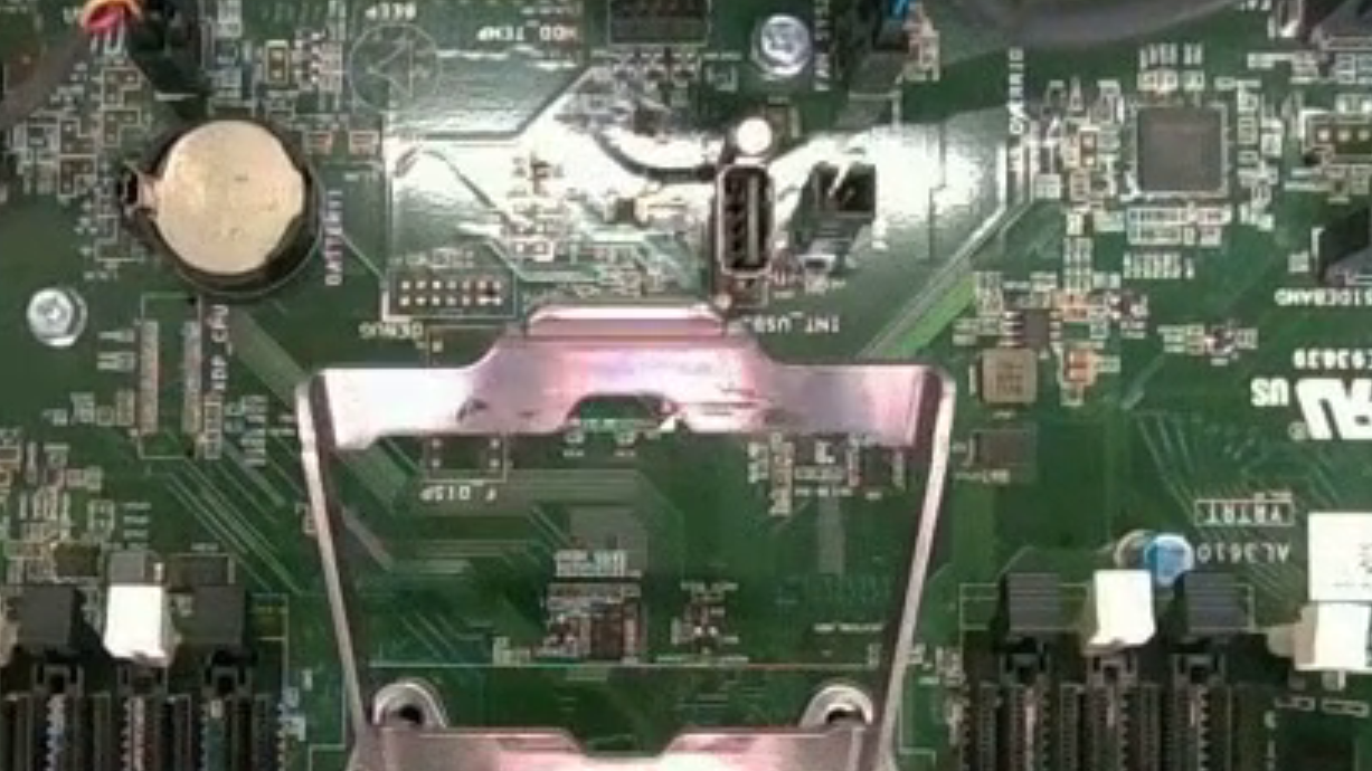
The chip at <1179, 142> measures 0.5 inches across.
